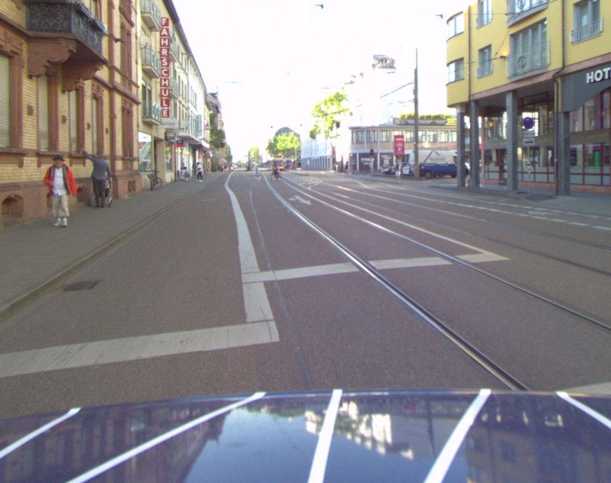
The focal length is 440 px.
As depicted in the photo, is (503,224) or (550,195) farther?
(550,195)

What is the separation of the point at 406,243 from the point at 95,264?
5787 millimetres

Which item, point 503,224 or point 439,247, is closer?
point 439,247

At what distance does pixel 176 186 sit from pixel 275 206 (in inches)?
619

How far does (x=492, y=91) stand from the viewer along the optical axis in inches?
825

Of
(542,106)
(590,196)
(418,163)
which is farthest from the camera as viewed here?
(418,163)

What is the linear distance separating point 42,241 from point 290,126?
38.7 meters

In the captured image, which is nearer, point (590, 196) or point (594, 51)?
point (594, 51)

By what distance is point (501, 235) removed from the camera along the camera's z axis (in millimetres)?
9531

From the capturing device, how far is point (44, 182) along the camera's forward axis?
1045 cm

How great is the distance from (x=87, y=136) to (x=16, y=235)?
6.31 m

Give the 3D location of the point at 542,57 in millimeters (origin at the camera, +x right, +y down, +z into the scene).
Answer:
(10328, -7933, 17252)

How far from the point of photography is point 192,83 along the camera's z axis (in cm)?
4838

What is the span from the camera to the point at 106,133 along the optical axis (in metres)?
17.3

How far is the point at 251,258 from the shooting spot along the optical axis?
8.10 meters

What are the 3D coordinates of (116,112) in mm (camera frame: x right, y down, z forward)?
(-7782, -5398, 18130)

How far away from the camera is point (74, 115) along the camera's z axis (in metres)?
14.5

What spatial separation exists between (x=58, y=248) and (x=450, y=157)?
112 feet

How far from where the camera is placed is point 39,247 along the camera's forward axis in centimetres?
902

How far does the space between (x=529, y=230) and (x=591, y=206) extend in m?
6.47

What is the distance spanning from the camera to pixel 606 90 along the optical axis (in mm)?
17263

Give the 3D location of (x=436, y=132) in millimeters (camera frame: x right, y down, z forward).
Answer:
(18732, -15413, 59153)

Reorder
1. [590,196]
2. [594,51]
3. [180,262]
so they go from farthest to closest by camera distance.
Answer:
1. [590,196]
2. [594,51]
3. [180,262]
